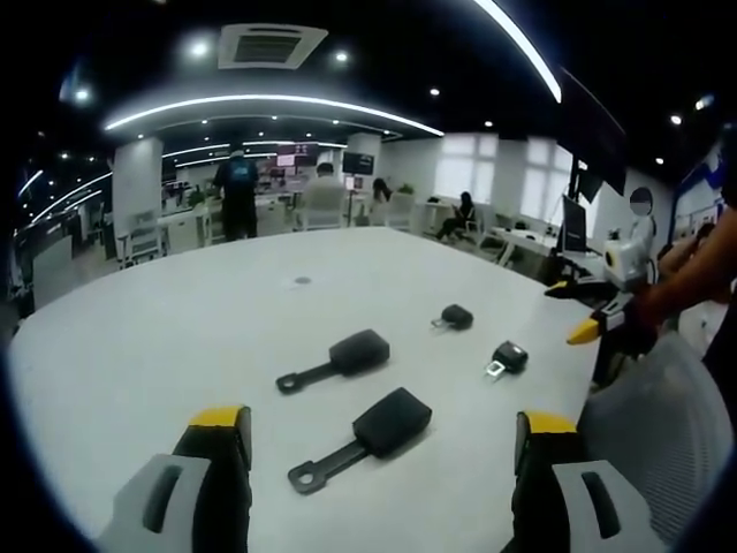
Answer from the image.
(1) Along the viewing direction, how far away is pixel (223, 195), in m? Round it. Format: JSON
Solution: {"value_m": 2.18}
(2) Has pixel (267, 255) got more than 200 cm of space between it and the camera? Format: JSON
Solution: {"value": false}
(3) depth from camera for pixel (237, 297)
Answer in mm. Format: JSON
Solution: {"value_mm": 465}
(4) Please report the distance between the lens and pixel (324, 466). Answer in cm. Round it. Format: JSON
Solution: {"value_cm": 18}
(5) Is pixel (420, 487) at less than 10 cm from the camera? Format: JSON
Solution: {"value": false}
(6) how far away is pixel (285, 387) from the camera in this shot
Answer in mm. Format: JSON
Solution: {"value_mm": 267}
